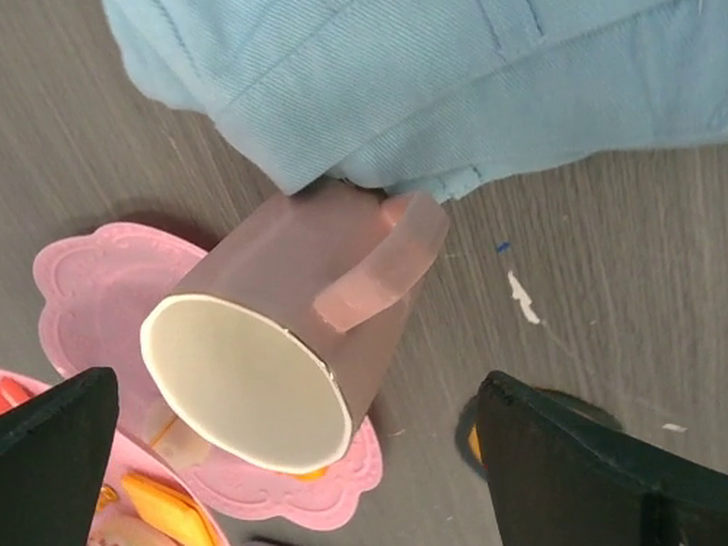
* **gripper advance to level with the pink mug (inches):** 1.3
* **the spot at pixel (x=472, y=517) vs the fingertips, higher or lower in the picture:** lower
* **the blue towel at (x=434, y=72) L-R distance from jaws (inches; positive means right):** +1.7
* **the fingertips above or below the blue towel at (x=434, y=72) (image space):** below
